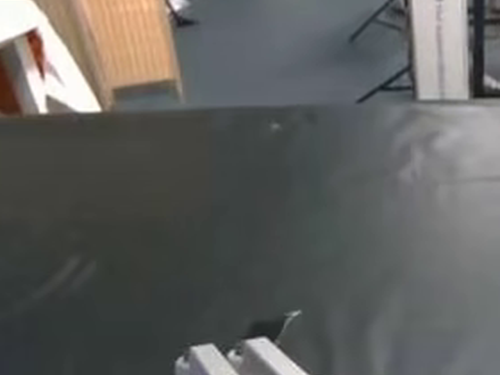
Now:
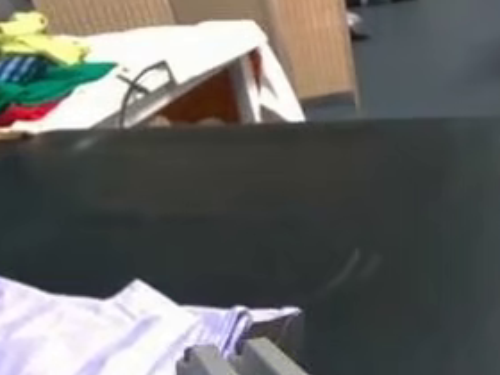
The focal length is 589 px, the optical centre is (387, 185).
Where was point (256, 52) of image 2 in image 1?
[35, 34]
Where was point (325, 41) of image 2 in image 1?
[141, 25]
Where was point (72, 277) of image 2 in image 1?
out of view
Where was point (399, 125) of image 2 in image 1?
[157, 117]
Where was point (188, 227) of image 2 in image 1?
out of view
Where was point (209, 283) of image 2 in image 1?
out of view
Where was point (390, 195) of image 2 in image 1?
[128, 193]
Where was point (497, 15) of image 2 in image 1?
[329, 4]
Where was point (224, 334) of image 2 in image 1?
out of view
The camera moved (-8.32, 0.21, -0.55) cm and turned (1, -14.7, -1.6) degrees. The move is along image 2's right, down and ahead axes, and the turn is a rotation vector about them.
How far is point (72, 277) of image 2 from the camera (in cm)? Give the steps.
Same point in image 1: out of view, so can't triangulate
Depth ≈ 47.7 cm
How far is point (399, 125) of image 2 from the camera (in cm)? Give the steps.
Same point in image 1: (157, 117)
Lens distortion: small
With the camera's turn undone = (157, 117) rotated by (-1, 14.7, 1.6) degrees = (320, 127)
Shift in x = 320 − 399 = -79 px
Pixels from centre = 320 − 387 = -67 px
Depth = (focal length × move right − pixels from centre × move ahead) ÷ shift = (589 × (-8.32) − (-67) × (-0.55)) ÷ (-79) = (-4900.48 − 36.85) ÷ (-79) = -4937.33 ÷ (-79) = 62.5 cm
